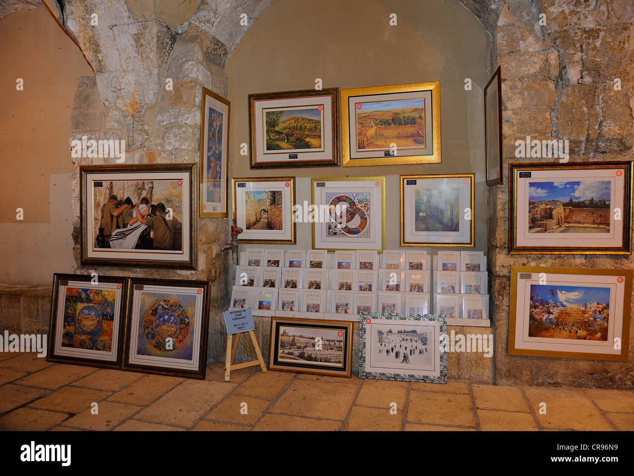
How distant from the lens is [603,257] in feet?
11.0

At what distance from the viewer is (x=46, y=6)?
444 cm

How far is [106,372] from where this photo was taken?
12.6 ft

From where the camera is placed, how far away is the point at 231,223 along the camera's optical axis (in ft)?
14.9

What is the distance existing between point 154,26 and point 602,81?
12.5ft

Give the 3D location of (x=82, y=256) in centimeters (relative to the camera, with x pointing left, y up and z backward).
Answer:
(238, -19, -429)

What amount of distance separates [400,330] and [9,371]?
359cm

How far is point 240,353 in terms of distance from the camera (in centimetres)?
399

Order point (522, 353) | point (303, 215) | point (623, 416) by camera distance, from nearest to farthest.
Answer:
point (623, 416) < point (522, 353) < point (303, 215)

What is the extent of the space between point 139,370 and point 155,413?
93cm

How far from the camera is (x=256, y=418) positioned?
9.53 feet

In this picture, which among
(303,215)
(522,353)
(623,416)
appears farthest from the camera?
(303,215)

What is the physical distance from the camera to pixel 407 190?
4.02 m

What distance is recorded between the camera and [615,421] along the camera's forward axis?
111 inches

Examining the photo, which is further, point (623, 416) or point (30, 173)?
point (30, 173)

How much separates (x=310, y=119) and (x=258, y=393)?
2603 mm

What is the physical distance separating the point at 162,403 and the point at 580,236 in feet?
11.5

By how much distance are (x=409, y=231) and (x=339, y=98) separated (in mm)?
1464

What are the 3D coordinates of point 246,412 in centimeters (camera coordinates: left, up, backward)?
(50, -124, -299)

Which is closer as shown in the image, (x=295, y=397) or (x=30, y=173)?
(x=295, y=397)

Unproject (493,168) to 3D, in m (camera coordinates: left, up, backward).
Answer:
(-1.50, 0.59, -3.57)

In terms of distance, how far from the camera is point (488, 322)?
11.6ft

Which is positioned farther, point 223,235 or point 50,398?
point 223,235
